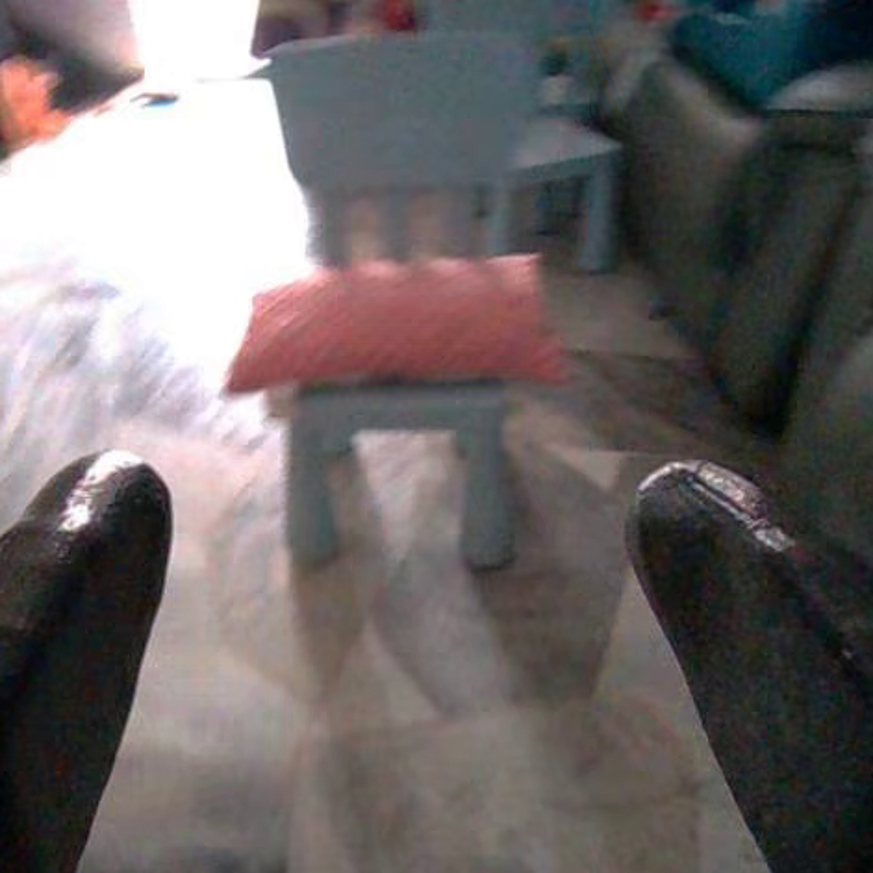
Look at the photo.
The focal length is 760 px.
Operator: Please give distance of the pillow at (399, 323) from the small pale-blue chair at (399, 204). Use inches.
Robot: about 9.3in
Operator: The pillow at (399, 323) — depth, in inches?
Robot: about 38.4in
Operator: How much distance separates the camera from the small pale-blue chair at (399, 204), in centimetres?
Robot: about 111.0cm
